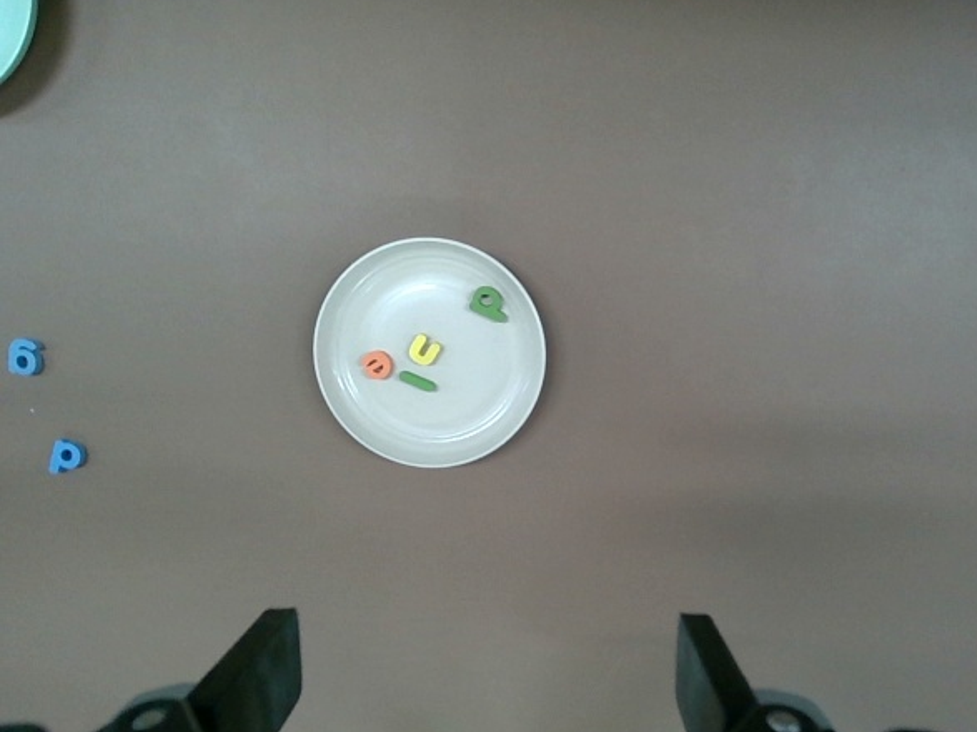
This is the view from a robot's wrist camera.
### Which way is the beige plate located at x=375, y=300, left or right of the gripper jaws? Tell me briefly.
Should be left.

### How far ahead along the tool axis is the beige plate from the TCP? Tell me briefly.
41.3 cm ahead.

